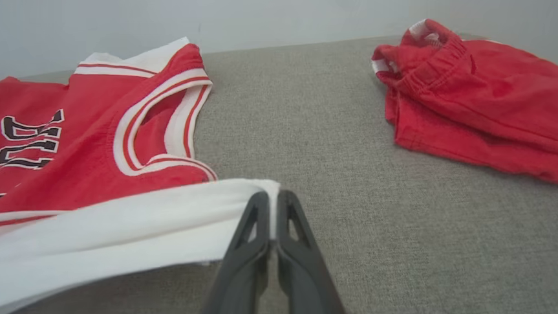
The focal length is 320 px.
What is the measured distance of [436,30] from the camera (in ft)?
0.848

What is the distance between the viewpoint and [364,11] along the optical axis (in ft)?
1.903

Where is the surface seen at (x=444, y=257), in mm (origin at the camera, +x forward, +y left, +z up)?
(161, -89, -54)

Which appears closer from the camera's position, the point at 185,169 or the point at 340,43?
the point at 185,169

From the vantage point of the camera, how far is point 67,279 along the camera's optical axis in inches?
4.69

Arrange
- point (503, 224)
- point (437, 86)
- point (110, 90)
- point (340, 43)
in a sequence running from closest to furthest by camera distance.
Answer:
point (503, 224), point (437, 86), point (110, 90), point (340, 43)

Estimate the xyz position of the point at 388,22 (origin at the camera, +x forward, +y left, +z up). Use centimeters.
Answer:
(58.9, -19.6, 23.9)

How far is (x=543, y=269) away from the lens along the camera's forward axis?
0.150m

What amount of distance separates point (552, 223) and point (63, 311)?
27.8cm

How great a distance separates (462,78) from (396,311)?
152 mm

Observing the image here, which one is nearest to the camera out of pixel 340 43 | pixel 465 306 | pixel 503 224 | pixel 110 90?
pixel 465 306

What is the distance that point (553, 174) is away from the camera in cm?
18.6

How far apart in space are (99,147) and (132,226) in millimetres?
142

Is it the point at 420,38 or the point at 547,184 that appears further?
the point at 420,38

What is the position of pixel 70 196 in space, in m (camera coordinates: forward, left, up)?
(0.211, 0.141, -0.027)

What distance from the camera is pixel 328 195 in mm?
200

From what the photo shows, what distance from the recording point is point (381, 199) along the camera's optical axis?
0.194 m

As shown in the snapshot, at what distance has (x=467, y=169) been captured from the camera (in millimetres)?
207

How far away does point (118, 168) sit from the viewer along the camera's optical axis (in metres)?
0.226

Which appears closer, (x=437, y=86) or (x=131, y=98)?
(x=437, y=86)

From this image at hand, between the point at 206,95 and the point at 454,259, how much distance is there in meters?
0.249

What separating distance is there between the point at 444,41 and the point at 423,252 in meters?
0.166

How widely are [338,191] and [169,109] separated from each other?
17.2 cm
